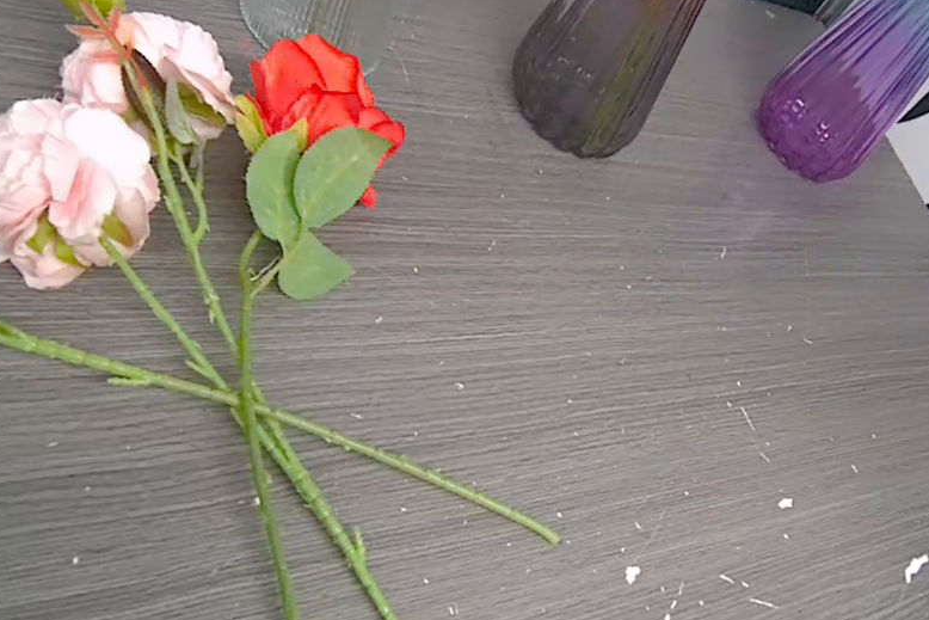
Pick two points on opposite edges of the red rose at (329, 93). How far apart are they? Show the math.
True size ≈ 4.4 cm
Edges: (318, 139), (340, 51)
Size in pixels = √((340 - 318)² + (139 - 51)²) = 91 px
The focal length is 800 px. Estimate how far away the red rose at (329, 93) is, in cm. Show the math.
Distance from the camera = focal length · true size / size in pixels = 800 · 4.4 / 91 = 38.7 cm
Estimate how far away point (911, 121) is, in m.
0.899
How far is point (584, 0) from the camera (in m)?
0.517
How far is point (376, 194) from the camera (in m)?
0.470
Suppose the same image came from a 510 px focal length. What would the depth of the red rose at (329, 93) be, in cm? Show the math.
Distance from the camera = focal length · true size / size in pixels = 510 · 4.4 / 91 = 24.7 cm
